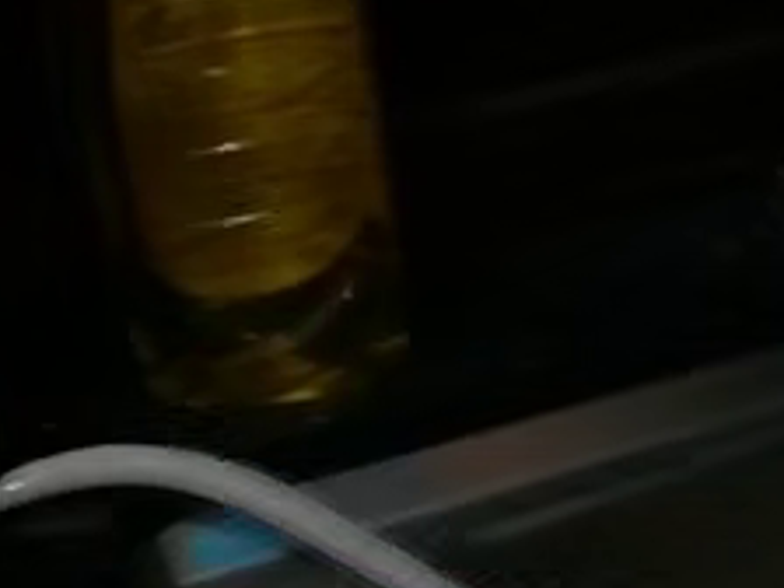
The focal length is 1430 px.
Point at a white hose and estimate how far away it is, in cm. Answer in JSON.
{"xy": [320, 530], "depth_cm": 37.6}
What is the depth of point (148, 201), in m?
0.40
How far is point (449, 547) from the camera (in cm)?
39.9
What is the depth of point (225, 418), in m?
0.41
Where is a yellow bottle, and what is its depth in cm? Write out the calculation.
Location: (243, 61)
Endpoints: (117, 107), (368, 81)
Span in the image = √((368 − 117)² + (107 − 81)²) = 252 px
Real span ≈ 6.9 cm
Distance from the camera = focal length × real span ÷ span in the image = 1430 × 6.9 ÷ 252 = 39.2 cm
